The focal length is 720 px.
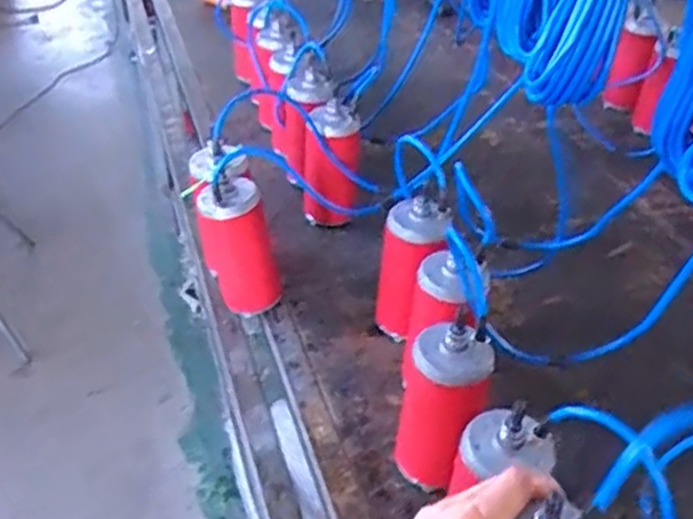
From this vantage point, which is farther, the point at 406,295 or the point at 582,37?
the point at 406,295

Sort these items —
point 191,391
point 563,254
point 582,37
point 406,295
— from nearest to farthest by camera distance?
1. point 582,37
2. point 406,295
3. point 563,254
4. point 191,391

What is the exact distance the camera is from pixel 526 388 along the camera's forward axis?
2.882 ft

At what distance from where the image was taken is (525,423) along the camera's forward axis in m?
0.592

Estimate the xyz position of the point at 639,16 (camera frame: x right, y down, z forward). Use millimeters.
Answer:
(511, -423, 1255)

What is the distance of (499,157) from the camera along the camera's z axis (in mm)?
1217

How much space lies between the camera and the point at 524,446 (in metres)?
0.587

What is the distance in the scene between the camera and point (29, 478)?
162.8 cm

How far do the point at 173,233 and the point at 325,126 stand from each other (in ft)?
4.368

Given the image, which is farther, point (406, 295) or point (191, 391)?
point (191, 391)

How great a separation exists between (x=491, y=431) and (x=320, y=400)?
28.3 centimetres

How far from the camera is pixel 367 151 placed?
1188 mm

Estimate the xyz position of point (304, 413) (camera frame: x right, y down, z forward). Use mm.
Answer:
(-47, 174, 815)

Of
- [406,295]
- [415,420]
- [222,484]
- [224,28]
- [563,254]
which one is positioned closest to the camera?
[415,420]

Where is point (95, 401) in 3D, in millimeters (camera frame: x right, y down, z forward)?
(-624, 354, 1792)

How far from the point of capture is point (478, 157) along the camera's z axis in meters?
1.199

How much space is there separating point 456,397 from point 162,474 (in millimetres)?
1067

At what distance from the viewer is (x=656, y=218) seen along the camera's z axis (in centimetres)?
108.0

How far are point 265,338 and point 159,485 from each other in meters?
0.902

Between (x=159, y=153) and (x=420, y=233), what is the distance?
151.7cm

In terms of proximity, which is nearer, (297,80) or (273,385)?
(273,385)

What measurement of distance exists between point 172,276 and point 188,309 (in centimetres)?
15.7

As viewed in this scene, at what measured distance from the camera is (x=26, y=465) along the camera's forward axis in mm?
1642
